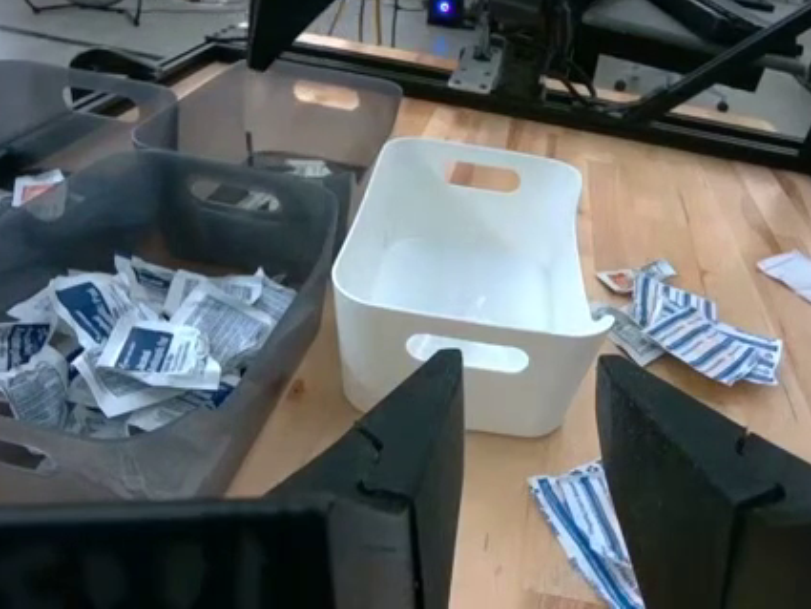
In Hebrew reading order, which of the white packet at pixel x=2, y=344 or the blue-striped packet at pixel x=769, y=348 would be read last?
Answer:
the white packet
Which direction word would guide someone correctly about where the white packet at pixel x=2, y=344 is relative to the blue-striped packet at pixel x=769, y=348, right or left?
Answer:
left
